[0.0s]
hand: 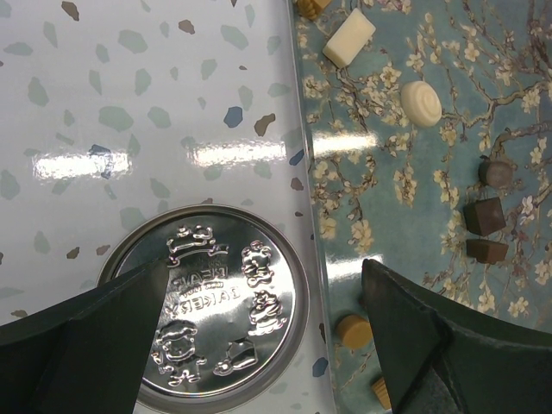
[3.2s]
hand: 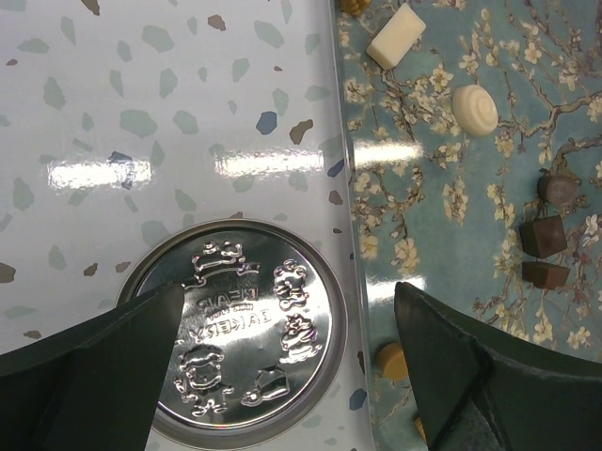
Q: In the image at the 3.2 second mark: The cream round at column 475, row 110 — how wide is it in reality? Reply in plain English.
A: It's about 2.6 cm across.
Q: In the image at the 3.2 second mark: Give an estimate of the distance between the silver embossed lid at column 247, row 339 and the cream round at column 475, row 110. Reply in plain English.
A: Roughly 21.4 cm in a straight line.
